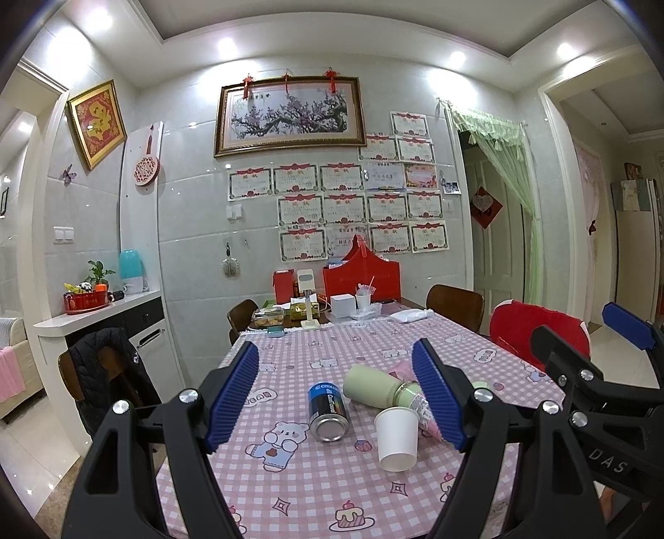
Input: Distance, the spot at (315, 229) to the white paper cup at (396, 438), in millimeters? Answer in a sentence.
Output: Measured point to point, the spot at (315, 229) and the white paper cup at (396, 438) are 1330 millimeters apart.
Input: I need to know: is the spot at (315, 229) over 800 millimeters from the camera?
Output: Yes
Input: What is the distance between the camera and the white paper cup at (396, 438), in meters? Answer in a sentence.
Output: The distance from the camera to the white paper cup at (396, 438) is 0.303 meters.
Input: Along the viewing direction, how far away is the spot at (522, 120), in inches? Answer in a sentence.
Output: Looking through the camera, the spot at (522, 120) is about 63.9 inches away.
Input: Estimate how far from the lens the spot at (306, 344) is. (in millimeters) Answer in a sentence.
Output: Along the camera's viewing axis, the spot at (306, 344) is 852 millimeters out.
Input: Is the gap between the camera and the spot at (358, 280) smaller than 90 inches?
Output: Yes
